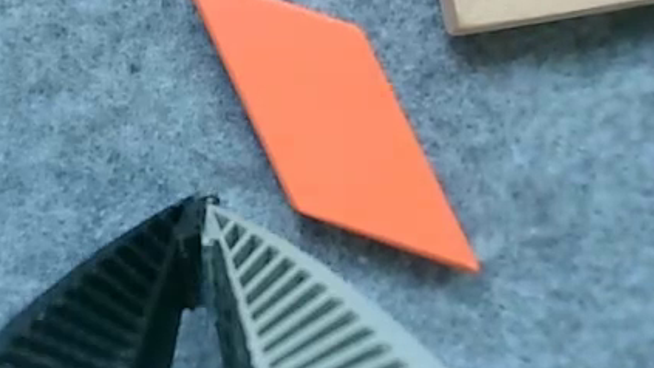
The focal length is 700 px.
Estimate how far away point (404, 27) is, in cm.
13.2
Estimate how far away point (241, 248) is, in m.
0.11
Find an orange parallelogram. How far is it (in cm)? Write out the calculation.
Pixel: (314, 90)
Endpoints: (267, 152), (391, 90)
Apparent size = √((391 − 267)² + (152 − 90)²) = 139 px
Physical size ≈ 2.4 cm
Distance from the camera = focal length × physical size / apparent size = 700 × 2.4 / 139 = 12.1 cm
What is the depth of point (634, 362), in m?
0.13
